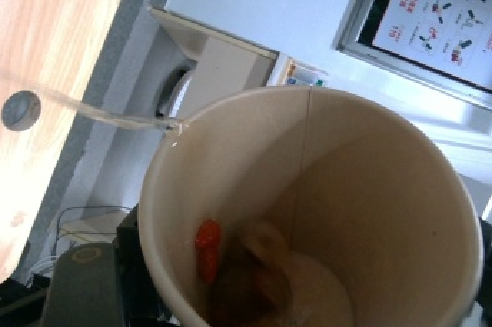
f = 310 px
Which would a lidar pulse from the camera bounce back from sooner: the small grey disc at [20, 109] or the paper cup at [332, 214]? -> the paper cup
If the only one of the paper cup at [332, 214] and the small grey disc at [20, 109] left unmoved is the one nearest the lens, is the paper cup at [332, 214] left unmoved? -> yes
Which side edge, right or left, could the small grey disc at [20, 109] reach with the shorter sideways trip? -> left
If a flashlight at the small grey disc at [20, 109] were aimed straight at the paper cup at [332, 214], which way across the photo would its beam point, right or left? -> right
